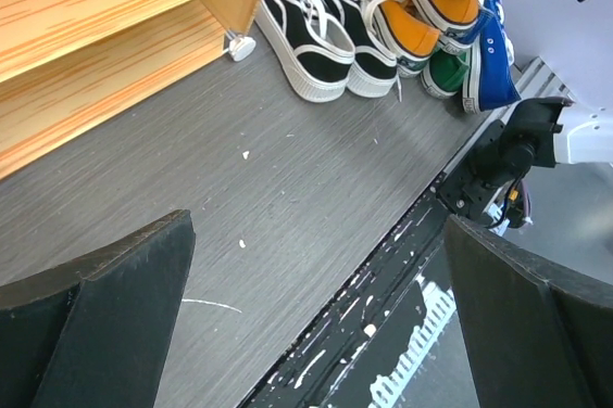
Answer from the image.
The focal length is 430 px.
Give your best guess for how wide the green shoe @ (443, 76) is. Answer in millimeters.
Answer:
71mm
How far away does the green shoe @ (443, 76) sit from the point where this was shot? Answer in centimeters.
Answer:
63.4cm
